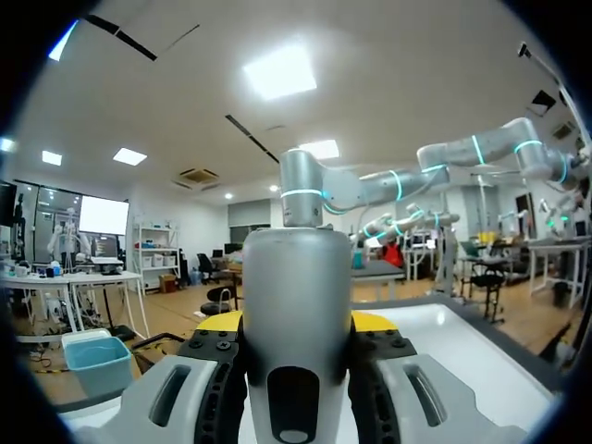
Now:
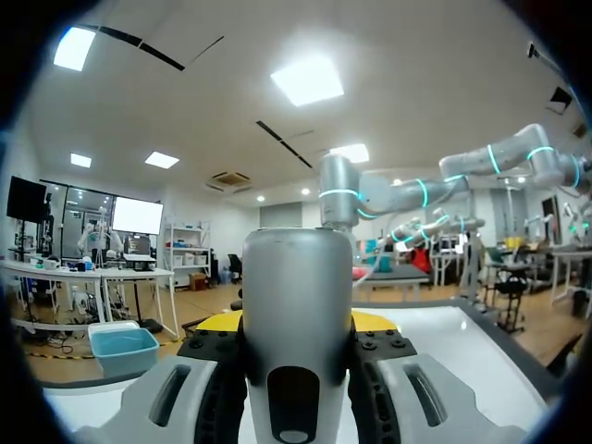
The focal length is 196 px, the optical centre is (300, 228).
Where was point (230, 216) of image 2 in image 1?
[198, 215]
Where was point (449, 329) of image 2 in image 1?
[438, 329]
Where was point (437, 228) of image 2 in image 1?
[411, 223]
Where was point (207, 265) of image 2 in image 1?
[177, 266]
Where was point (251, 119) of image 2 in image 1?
[220, 114]
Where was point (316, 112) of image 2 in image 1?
[287, 106]
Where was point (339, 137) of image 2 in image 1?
[308, 132]
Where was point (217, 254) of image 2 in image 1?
[186, 254]
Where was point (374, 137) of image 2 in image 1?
[344, 132]
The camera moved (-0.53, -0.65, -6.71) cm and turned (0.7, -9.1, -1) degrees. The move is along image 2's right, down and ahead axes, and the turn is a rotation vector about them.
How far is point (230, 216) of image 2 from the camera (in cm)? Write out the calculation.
Match in image 1: (198, 215)
Lens distortion: too large to triangulate
Estimated depth ≈ 565.7 cm
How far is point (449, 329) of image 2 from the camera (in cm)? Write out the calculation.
Match in image 1: (438, 329)
Lens distortion: too large to triangulate
Estimated depth ≈ 35.0 cm
